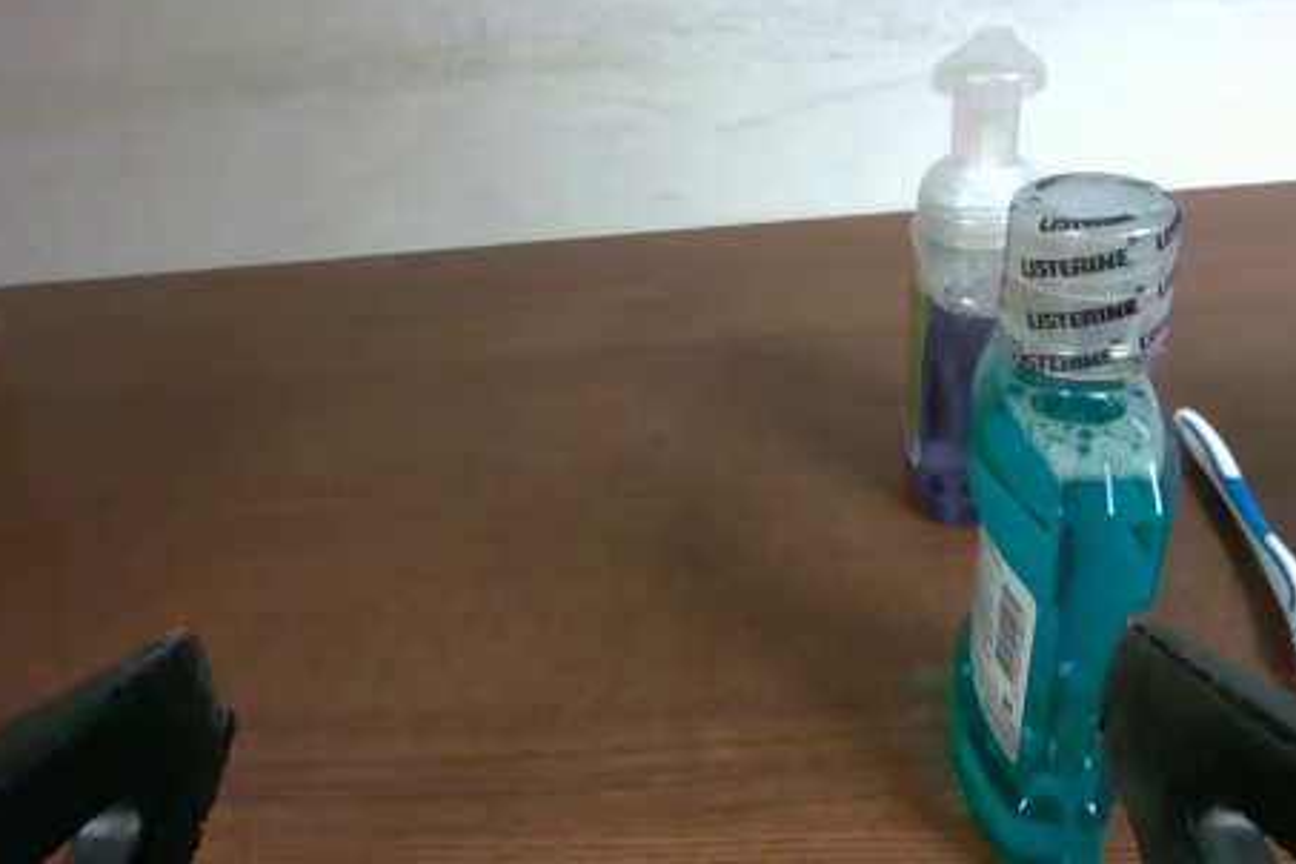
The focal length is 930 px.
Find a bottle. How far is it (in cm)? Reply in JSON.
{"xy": [1074, 447], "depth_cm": 18.4}
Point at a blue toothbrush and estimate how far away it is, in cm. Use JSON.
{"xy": [1294, 593], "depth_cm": 29.6}
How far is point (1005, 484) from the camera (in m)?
0.198
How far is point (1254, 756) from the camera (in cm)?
7.2
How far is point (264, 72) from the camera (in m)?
0.592
